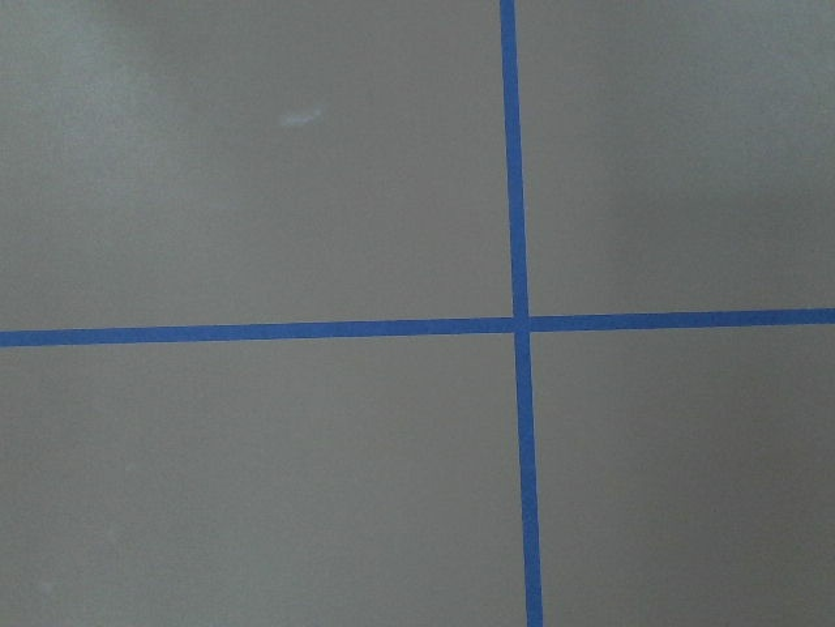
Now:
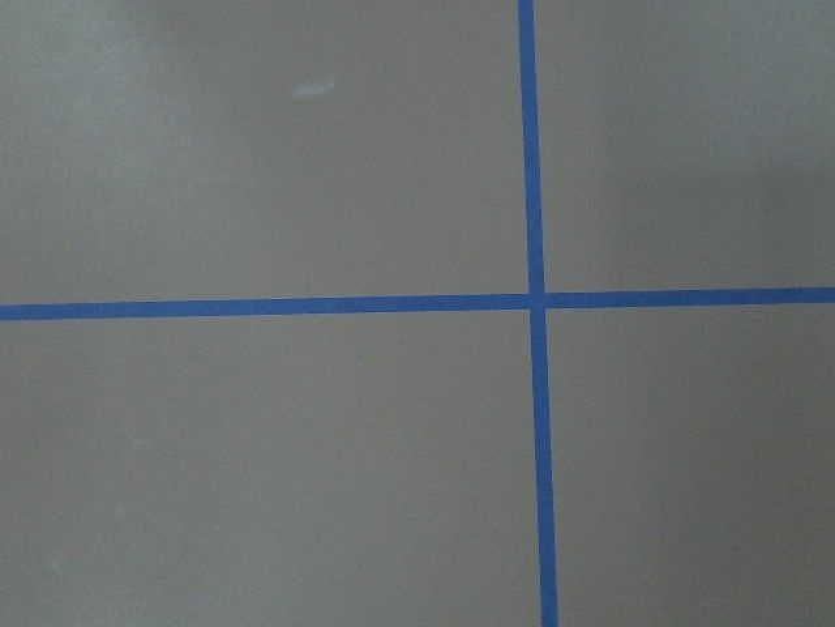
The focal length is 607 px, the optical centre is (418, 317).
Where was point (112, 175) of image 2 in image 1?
[103, 203]
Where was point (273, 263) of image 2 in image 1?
[261, 288]
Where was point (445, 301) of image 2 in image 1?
[431, 325]
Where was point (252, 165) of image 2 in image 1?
[241, 192]
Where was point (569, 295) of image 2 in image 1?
[553, 319]
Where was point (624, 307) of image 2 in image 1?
[607, 330]
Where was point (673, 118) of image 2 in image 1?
[654, 143]
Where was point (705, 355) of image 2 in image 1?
[687, 377]
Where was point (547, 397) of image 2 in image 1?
[531, 419]
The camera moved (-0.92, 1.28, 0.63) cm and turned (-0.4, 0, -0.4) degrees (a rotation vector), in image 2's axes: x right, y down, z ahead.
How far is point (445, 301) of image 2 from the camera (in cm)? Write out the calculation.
In image 1: (431, 325)
Lens distortion: small
Corrected for the turn = (431, 325) rotated by (0.4, 0, 0.4) degrees = (431, 321)
Disparity in y = 321 - 301 = 20 px
Pixels from centre = 321 - 317 = 4 px
Depth = (focal length * move down - pixels from centre * move ahead) / disparity = (607 * 1.28 - 4 * 0.63) / 20 = (776.96 - 2.52) / 20 = 774.44 / 20 = 38.7 cm
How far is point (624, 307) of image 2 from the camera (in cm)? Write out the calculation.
In image 1: (607, 330)
Lens distortion: small
Corrected for the turn = (607, 330) rotated by (0.4, 0, 0.4) degrees = (607, 327)
Disparity in y = 327 - 307 = 20 px
Pixels from centre = 327 - 317 = 10 px
Depth = (focal length * move down - pixels from centre * move ahead) / disparity = (607 * 1.28 - 10 * 0.63) / 20 = (776.96 - 6.3) / 20 = 770.66 / 20 = 38.5 cm
